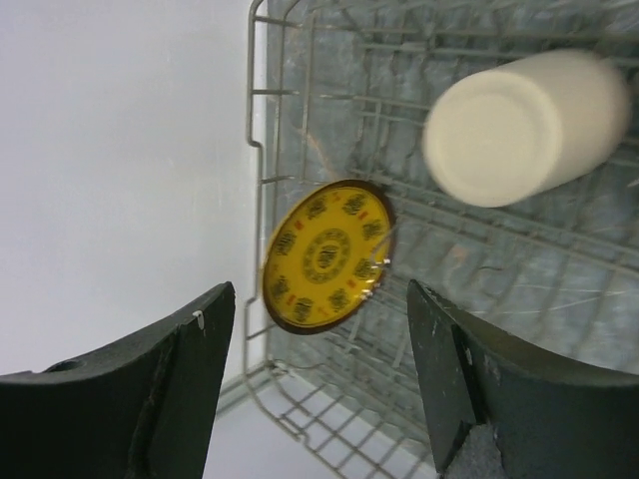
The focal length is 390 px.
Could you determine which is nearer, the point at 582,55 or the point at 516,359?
the point at 516,359

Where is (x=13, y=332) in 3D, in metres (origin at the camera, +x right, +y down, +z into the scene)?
(-0.296, 0.087, 0.367)

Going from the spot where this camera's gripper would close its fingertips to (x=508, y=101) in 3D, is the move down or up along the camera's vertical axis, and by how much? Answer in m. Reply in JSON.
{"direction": "up", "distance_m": 0.078}

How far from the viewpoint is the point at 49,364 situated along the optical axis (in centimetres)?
39.9

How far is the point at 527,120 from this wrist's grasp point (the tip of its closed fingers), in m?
0.11

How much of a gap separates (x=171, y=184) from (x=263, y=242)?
152mm

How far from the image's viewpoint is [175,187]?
1.457 ft

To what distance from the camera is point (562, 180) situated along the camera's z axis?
0.642 feet

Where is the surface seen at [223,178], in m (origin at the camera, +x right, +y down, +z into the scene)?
(-0.127, -0.078, 0.488)

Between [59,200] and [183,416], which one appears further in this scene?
[59,200]

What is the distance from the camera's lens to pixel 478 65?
298mm

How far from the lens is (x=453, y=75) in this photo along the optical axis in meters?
0.31

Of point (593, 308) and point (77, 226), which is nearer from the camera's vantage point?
point (593, 308)

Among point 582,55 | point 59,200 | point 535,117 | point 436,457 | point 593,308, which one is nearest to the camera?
point 436,457

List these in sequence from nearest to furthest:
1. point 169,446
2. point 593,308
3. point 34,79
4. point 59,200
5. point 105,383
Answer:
point 105,383
point 169,446
point 593,308
point 34,79
point 59,200

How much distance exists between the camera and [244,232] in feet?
1.77

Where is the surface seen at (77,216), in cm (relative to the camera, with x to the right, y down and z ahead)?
(-24.1, -2.4, 37.8)

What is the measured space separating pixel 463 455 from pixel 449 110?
5.74 inches

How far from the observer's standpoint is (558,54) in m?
0.23

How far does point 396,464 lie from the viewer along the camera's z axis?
44.5 cm

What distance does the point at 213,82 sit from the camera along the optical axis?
0.44m

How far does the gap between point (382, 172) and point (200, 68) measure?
231 mm

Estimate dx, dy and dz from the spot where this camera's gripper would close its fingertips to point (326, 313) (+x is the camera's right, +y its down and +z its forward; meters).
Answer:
(0.003, 0.053, 0.234)

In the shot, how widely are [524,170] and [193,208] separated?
1.276 feet

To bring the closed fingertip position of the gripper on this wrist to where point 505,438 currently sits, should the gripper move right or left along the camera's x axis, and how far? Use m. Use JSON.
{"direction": "right", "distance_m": 0.034}

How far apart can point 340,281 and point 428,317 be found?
0.27 m

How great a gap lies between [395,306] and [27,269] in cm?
35.8
